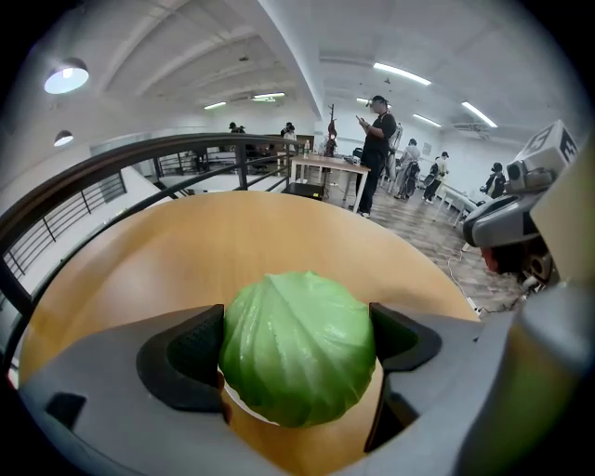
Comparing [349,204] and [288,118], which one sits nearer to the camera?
[349,204]

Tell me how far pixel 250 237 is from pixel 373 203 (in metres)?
3.224

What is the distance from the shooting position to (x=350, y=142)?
16.743 ft

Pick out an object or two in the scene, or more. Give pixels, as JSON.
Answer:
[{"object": "round pale-green cabbage", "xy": [297, 345]}]

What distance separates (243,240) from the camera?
0.245 m

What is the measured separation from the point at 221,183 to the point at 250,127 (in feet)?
10.896

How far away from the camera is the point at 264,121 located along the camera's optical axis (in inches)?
184.90

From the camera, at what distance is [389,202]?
3.065m

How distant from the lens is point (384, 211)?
2.554 meters

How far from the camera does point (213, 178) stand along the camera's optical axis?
362.2 cm

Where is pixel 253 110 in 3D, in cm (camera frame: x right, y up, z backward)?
(-182.5, 520.4, -443.9)

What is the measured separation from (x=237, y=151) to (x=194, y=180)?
0.436 meters

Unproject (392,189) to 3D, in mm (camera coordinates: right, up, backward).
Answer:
(3060, 1547, -3906)

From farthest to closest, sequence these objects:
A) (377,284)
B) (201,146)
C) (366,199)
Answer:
(366,199)
(201,146)
(377,284)

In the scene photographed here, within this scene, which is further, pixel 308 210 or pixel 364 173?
pixel 364 173

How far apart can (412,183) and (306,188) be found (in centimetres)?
392.8

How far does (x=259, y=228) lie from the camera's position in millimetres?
281

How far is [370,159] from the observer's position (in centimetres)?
164.3
